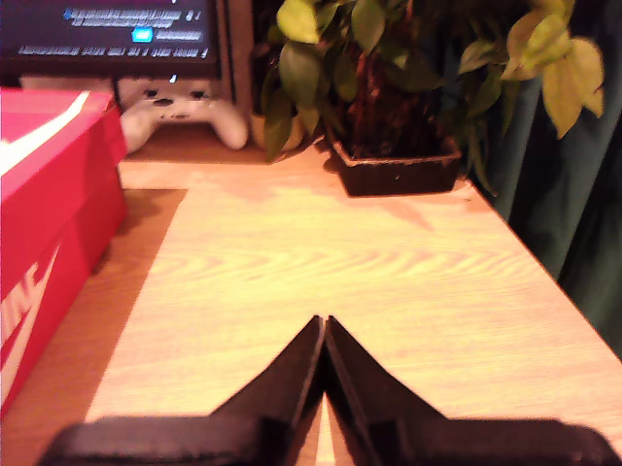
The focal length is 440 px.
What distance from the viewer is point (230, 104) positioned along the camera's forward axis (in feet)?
1.832

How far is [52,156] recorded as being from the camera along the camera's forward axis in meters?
0.281

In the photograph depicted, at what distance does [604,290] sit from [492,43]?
1.398 feet

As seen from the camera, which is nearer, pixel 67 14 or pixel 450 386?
pixel 450 386

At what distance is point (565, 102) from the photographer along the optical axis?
371mm

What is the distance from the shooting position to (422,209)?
0.446 meters

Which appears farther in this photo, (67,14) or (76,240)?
(67,14)

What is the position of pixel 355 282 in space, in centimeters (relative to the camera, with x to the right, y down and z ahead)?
(3.1, 4.0, 35.0)

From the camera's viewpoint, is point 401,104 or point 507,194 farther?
point 507,194

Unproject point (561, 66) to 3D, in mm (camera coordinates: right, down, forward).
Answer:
(193, -132, 350)

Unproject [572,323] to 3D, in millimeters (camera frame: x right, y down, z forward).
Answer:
(183, 65, 317)

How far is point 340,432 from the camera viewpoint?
0.098 meters

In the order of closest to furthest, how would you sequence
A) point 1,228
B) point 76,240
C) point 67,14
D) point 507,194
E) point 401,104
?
point 1,228, point 76,240, point 67,14, point 401,104, point 507,194

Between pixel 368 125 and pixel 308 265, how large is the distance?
0.210 m

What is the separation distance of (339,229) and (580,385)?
0.722 ft

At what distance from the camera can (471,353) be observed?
29.3 cm

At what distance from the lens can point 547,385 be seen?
0.897 feet

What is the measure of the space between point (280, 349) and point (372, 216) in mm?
185

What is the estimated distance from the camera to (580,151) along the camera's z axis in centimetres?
56.8

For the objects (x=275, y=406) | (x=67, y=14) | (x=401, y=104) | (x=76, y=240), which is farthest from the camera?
(x=401, y=104)

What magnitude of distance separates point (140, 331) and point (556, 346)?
282 millimetres

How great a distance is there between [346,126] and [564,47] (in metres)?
0.228

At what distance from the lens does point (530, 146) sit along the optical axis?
59.3cm
